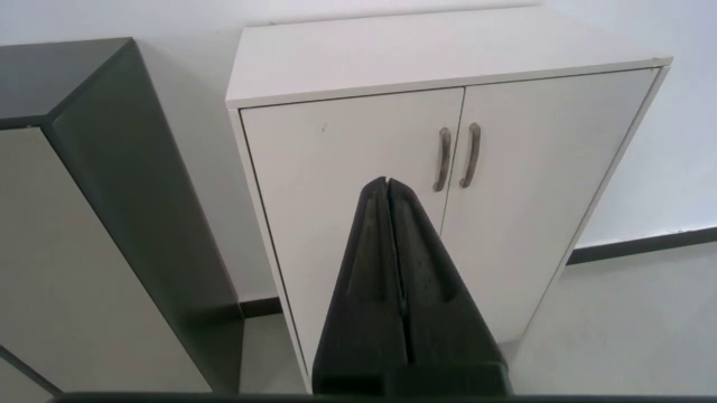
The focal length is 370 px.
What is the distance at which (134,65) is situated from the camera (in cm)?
56.0

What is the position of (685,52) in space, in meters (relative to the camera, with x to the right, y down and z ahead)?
(0.692, -0.318, 0.782)

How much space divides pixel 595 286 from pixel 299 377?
0.903 m

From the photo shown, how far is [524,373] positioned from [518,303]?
12.76 inches

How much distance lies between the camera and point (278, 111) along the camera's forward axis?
1.255 ft

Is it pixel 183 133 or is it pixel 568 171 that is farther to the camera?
pixel 183 133

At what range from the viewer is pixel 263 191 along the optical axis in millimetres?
445

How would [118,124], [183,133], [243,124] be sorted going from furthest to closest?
1. [183,133]
2. [118,124]
3. [243,124]

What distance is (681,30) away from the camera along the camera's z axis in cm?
75.0

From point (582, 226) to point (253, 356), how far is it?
836 mm

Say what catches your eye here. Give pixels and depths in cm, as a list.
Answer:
- handles [444, 158]: 46.0 cm

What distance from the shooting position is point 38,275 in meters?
0.484

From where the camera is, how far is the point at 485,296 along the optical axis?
0.706 m

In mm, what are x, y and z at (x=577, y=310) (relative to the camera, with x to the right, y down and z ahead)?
(638, 307, 1064)

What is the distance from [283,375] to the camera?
96.1 cm

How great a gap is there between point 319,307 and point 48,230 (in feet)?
1.262

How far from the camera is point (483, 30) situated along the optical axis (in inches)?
21.26

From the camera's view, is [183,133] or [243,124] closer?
[243,124]
